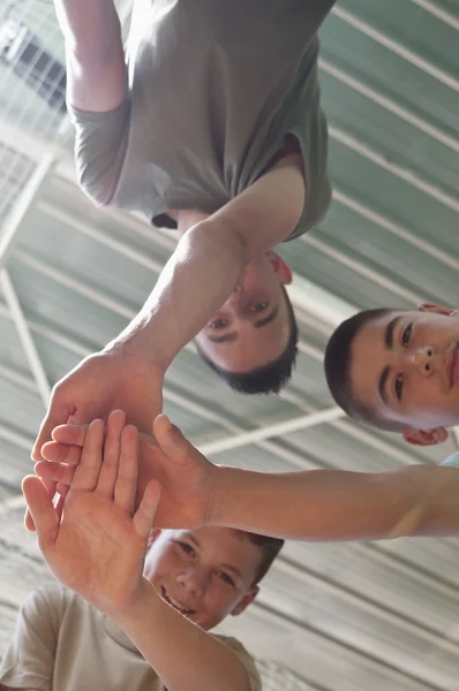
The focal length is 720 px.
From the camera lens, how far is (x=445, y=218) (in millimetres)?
1652

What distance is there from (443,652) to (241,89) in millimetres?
1669

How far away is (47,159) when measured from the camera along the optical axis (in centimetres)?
155

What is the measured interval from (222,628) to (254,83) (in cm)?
152

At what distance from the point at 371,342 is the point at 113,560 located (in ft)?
1.97

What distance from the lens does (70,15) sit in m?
1.07

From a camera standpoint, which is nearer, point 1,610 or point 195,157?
point 195,157

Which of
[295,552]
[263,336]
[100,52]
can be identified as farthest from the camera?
[295,552]

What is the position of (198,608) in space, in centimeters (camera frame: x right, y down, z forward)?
(-5, 39, 107)

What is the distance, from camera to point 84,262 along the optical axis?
67.4 inches

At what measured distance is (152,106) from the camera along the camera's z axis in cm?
116

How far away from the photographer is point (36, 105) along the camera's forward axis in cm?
149

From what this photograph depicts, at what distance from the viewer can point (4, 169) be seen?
155cm

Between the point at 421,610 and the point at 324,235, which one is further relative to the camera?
the point at 421,610

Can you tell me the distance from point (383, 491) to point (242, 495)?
151mm

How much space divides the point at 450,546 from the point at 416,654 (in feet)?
1.45

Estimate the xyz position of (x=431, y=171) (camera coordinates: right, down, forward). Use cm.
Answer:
(45, -39, 162)

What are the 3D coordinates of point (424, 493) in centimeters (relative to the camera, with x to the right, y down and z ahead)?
(21, 16, 78)

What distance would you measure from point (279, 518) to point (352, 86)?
44.5 inches

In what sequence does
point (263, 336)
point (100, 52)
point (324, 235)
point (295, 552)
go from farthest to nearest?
point (295, 552)
point (324, 235)
point (263, 336)
point (100, 52)

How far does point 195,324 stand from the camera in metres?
0.88

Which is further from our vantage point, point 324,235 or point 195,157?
point 324,235

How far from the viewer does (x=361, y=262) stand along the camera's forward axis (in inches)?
67.1
